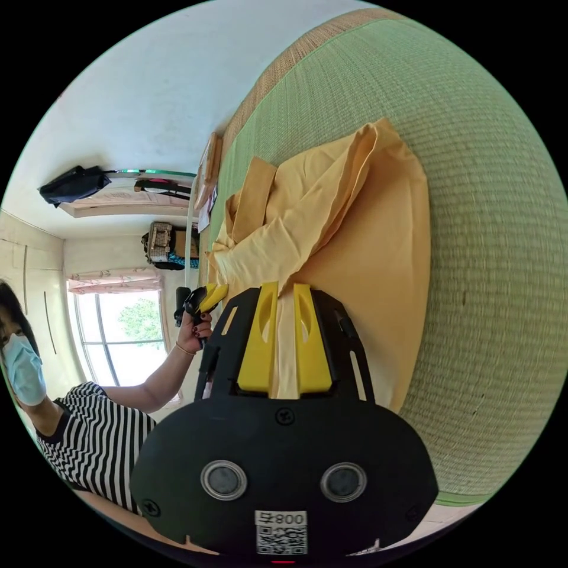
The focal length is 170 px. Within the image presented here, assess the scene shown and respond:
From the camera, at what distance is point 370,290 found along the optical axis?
0.396 ft

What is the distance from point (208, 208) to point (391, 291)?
2.687 feet

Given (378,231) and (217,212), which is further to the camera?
(217,212)

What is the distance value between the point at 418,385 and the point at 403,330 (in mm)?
49

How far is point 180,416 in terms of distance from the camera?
40mm

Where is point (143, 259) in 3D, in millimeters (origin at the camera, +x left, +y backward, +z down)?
(2342, -2107, -475)

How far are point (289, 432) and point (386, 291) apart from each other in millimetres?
111

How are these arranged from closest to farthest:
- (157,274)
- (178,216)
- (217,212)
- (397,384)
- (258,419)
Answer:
(258,419) → (397,384) → (217,212) → (178,216) → (157,274)

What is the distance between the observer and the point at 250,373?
0.063 m

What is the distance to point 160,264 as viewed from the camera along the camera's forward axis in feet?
6.940

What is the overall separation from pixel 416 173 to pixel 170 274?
3133 mm

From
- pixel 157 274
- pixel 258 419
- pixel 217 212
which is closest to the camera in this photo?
pixel 258 419

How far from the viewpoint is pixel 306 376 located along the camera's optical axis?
63mm

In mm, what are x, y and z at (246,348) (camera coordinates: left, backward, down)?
(18, -72, 28)

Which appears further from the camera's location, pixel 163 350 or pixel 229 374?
pixel 163 350

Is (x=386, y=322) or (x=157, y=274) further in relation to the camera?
(x=157, y=274)

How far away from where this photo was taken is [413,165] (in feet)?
0.265

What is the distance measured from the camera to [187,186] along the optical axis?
96.5 centimetres

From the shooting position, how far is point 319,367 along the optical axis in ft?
0.216

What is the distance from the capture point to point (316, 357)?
7.0 cm

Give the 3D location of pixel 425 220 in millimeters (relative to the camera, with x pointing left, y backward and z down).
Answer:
(-96, -85, -46)

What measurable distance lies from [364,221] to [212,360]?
0.142m

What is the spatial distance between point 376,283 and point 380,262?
0.016 metres
